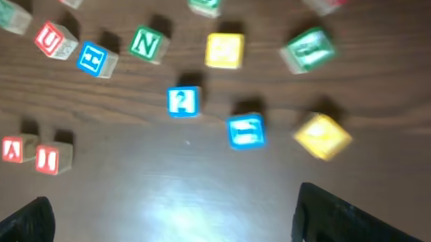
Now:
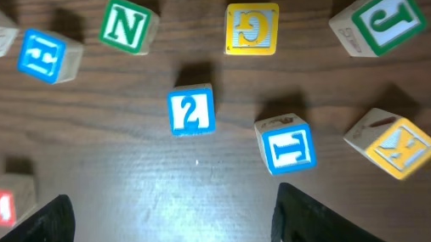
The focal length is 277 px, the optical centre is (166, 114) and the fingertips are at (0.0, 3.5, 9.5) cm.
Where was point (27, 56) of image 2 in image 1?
[82, 58]
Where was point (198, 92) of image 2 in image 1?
[188, 89]
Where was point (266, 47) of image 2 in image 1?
[232, 62]
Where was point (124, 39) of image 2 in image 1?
[144, 51]
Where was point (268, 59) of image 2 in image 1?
[238, 73]
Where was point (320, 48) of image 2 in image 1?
[273, 67]
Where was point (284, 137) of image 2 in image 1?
[243, 123]
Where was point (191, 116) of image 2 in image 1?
[182, 104]
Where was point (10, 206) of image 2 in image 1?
[55, 161]
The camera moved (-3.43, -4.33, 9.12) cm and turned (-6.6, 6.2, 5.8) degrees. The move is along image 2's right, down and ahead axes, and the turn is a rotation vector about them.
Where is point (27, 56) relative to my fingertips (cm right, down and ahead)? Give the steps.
Match in image 1: (82, 58)
Lens distortion: small
Corrected for the turn = (82, 58) rotated by (6.6, -6.2, -5.8) degrees = (38, 32)
Shift in y = 32 − 56 = -24 px
Pixels from centre = 32 − 114 = -82 px
Depth = (focal length × move down − pixels from centre × move ahead) ÷ shift = (277 × (-4.33) − (-82) × 9.12) ÷ (-24) = (-1199.41 − (-747.84)) ÷ (-24) = -451.57 ÷ (-24) = 18.8 cm
Right of the camera = (x − centre x) × depth ÷ focal length = (27 − 166) × 18.8 ÷ 277 = -9.4 cm
Down from the camera = (y − centre y) × depth ÷ focal length = (56 − 114) × 18.8 ÷ 277 = -3.9 cm
Offset = (right, down, depth) − fingertips = (-9.4, -3.9, 18.8) − (0.0, 3.5, 9.5) = (-9.4, -7.4, 9.3) cm
Is that point where the fingertips would close? no
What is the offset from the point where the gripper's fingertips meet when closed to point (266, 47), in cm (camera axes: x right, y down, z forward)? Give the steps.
Match in image 1: (232, 62)
Lens distortion: small
Corrected for the turn = (232, 62) rotated by (6.6, -6.2, -5.8) degrees = (195, 24)
Shift in x = 195 − 266 = -71 px
Pixels from centre = 195 − 166 = 29 px
Depth = (focal length × move right − pixels from centre × move ahead) ÷ shift = (277 × (-3.43) − 29 × 9.12) ÷ (-71) = (-950.11 − 264.48) ÷ (-71) = -1214.59 ÷ (-71) = 17.1 cm
Right of the camera = (x − centre x) × depth ÷ focal length = (266 − 166) × 17.1 ÷ 277 = 6.2 cm
Down from the camera = (y − centre y) × depth ÷ focal length = (47 − 114) × 17.1 ÷ 277 = -4.1 cm
Offset = (right, down, depth) − fingertips = (6.2, -4.1, 17.1) − (0.0, 3.5, 9.5) = (6.2, -7.6, 7.6) cm
Is that point where the fingertips would close? no
